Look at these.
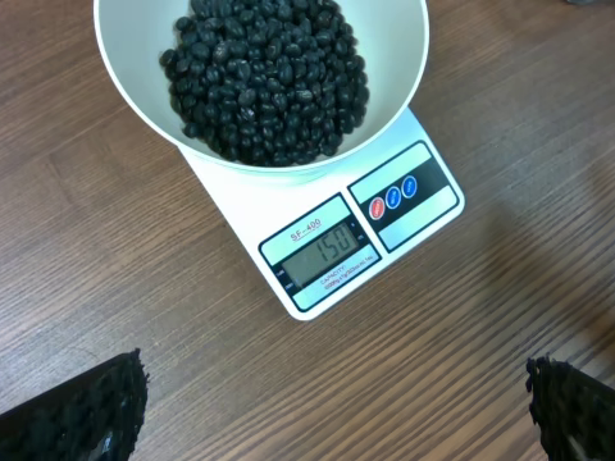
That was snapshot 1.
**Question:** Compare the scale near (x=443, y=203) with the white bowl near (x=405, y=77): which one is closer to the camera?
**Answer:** the white bowl

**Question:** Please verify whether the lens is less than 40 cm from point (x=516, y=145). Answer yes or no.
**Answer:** yes

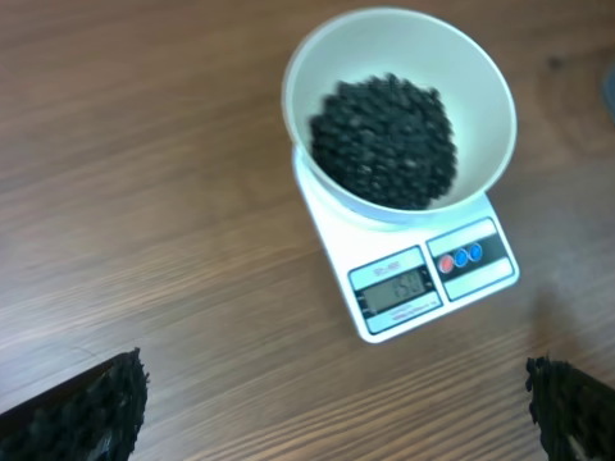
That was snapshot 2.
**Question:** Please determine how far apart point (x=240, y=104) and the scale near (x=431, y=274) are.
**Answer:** 23.7 cm

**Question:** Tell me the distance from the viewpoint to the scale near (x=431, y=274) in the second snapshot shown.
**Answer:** 34.1 cm

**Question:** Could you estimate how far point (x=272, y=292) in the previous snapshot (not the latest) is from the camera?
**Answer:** 29.6 cm

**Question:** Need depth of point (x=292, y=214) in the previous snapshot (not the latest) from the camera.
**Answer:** 28.1 cm

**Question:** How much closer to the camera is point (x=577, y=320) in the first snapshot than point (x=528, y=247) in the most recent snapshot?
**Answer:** 6.4 cm

